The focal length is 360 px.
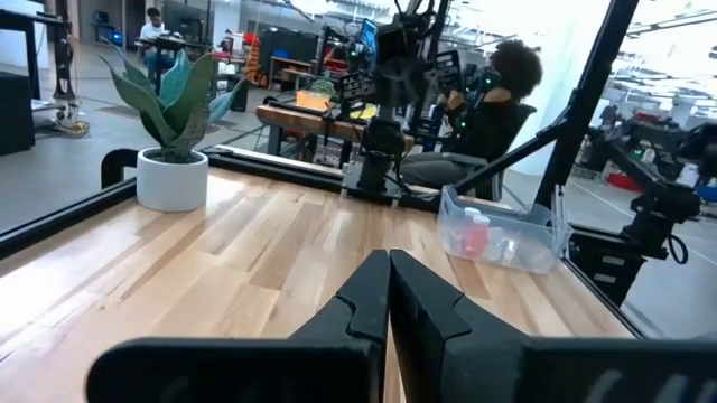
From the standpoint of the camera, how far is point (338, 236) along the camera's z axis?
0.585 metres

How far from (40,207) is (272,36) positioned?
347.2 centimetres

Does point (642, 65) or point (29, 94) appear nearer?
point (29, 94)

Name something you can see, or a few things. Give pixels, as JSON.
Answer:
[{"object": "seated person", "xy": [499, 106]}]

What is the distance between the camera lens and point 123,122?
13.745 ft

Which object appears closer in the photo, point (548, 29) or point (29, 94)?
point (29, 94)

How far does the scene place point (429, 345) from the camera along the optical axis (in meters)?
0.065

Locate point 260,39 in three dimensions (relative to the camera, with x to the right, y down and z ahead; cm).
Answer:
(-130.9, -215.0, 470.7)

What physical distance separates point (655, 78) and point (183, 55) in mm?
5430

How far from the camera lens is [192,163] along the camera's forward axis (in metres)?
0.545

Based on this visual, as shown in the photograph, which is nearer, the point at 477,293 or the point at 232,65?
the point at 477,293

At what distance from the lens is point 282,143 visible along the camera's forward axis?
2010 millimetres

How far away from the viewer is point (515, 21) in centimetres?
460.1

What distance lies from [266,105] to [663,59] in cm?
481.7

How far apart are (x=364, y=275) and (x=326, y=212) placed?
590mm

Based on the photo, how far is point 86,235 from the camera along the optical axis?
444mm

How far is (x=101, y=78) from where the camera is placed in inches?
191.11

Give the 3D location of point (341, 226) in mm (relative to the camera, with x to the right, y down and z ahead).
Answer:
(-33, 38, 619)
